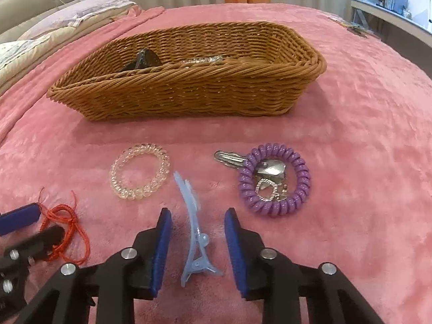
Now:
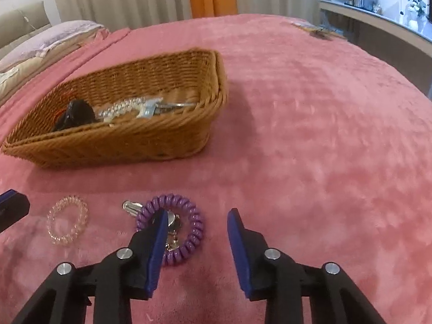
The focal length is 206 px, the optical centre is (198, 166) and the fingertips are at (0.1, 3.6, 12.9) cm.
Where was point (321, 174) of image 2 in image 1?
[388, 146]
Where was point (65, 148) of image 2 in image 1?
[138, 91]
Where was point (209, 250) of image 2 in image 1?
[318, 201]
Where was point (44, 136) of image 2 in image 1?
[112, 75]
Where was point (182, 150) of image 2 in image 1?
[275, 106]
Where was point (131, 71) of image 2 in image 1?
[197, 34]
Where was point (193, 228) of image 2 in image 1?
[303, 178]
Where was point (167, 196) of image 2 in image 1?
[272, 145]
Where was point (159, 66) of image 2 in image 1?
[228, 33]
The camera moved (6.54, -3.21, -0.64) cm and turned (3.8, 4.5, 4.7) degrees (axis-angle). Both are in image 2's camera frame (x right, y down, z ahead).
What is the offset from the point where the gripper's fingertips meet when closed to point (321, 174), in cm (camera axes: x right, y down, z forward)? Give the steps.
Match in image 1: (388, 146)
Lens distortion: too large to triangulate
Depth by eye ≈ 15.7 cm
Right of the camera ≈ 10.7 cm
Down from the camera ≈ 0.7 cm
Offset = (right, down, depth) - fingertips = (10.7, 0.7, 15.7) - (0.1, 3.6, 12.9) = (10.6, -2.9, 2.8) cm
Between the fingers? no
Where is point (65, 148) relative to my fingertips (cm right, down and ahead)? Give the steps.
Match in image 1: (138, 91)
Lens distortion: too large to triangulate
Depth by eye ≈ 17.0 cm
Right of the camera ≈ -13.0 cm
Down from the camera ≈ -1.7 cm
Offset = (right, down, depth) - fingertips = (-13.0, -1.7, 17.0) - (0.1, 3.6, 12.9) = (-13.1, -5.3, 4.1) cm
Between the fingers? no
